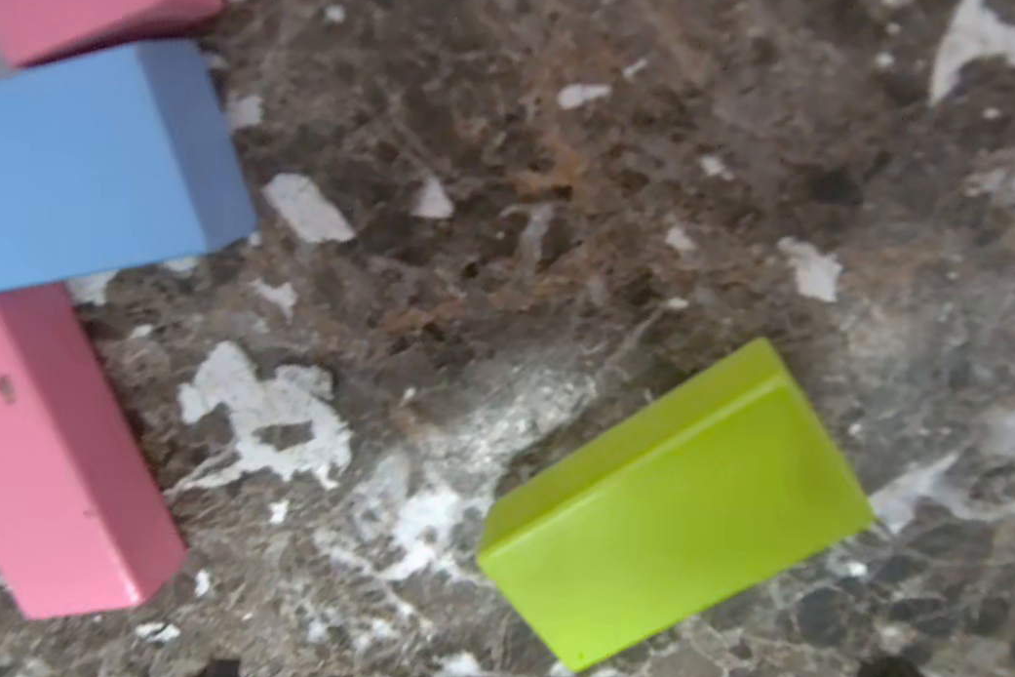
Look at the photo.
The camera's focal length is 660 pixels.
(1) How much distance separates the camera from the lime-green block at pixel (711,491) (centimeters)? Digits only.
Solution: 10
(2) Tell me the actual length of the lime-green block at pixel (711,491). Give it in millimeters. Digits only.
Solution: 59
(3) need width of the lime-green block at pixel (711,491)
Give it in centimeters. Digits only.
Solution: 3
